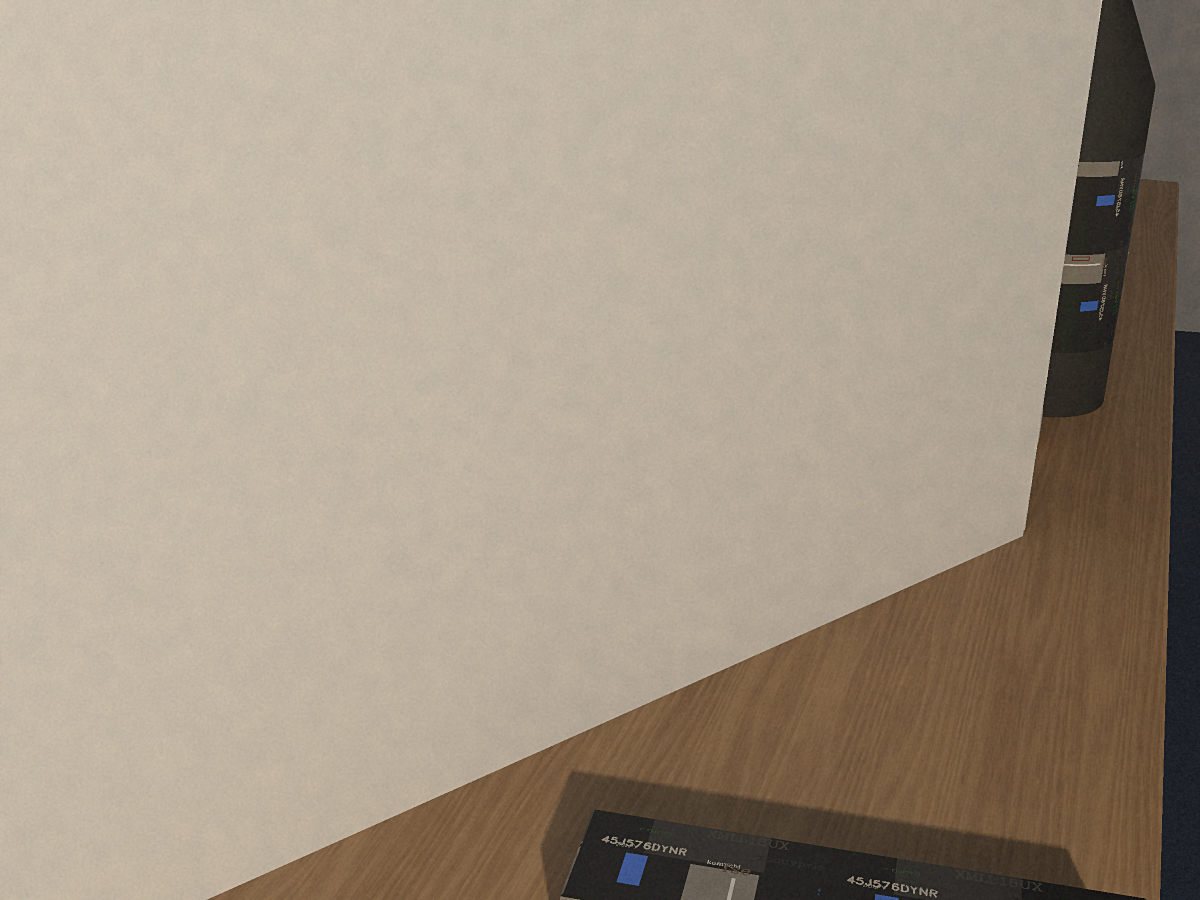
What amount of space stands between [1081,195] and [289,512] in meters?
0.521

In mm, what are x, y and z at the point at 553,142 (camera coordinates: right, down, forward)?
(-15, -99, 481)

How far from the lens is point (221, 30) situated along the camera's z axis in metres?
0.401

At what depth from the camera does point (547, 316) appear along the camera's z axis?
0.504 m

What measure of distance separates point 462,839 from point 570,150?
0.242m

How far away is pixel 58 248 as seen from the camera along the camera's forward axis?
1.295 ft

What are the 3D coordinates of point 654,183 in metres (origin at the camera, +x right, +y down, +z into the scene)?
(0.019, -0.091, 0.513)

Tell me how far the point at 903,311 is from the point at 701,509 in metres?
0.123

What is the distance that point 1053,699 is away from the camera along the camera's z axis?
611 millimetres

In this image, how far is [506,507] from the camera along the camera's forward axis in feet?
1.715

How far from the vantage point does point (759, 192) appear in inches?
21.46

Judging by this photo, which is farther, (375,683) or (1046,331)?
(1046,331)

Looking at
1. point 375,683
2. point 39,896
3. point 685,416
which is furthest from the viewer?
point 685,416

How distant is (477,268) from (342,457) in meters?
0.074

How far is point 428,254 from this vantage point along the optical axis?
0.466 meters

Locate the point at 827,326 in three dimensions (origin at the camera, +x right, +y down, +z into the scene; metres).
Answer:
(0.090, -0.049, 0.594)

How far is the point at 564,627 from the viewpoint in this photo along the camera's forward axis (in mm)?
561

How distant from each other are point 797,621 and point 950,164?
20.3 centimetres

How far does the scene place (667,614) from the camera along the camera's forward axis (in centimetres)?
59.5

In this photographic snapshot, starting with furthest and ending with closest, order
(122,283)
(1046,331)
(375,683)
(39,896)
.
(1046,331) → (375,683) → (39,896) → (122,283)

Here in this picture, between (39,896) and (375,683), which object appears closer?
(39,896)

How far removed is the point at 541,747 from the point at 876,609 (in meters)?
0.181
